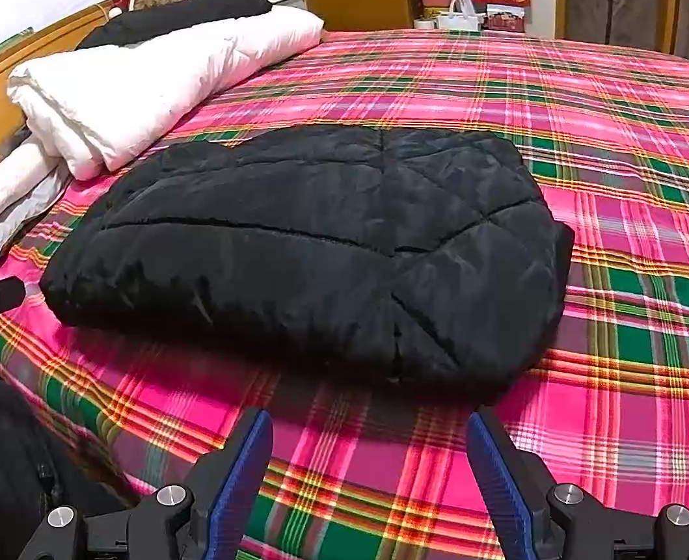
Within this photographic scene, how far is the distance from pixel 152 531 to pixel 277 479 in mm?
217

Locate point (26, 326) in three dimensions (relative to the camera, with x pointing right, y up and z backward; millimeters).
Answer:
(-434, -50, -413)

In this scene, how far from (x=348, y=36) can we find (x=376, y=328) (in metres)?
1.321

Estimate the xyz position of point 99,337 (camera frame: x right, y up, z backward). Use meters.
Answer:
(-0.274, -0.057, -0.382)

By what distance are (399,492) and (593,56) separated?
1184 millimetres

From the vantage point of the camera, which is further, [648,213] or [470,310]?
[648,213]

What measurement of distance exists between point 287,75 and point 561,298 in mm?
973

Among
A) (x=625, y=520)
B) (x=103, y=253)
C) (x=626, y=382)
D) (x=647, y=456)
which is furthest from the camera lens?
(x=103, y=253)

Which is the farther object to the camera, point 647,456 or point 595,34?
point 595,34

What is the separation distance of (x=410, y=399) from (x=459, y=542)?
0.111 m

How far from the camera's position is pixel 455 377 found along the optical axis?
22.3 centimetres

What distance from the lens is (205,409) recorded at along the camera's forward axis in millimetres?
303

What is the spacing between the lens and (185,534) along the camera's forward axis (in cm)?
6.6

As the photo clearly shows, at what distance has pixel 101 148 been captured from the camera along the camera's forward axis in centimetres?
68.0

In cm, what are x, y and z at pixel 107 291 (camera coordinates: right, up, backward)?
(-20.3, -0.6, -29.9)

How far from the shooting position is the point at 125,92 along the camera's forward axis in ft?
2.339

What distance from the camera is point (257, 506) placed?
249mm

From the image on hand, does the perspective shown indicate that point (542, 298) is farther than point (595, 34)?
No

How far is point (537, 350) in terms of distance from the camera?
8.75 inches

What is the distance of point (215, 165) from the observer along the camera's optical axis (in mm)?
361

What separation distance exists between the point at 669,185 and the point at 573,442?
0.419 m

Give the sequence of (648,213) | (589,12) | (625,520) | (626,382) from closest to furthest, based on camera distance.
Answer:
1. (625,520)
2. (626,382)
3. (648,213)
4. (589,12)

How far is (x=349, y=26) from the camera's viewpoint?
2.185 m
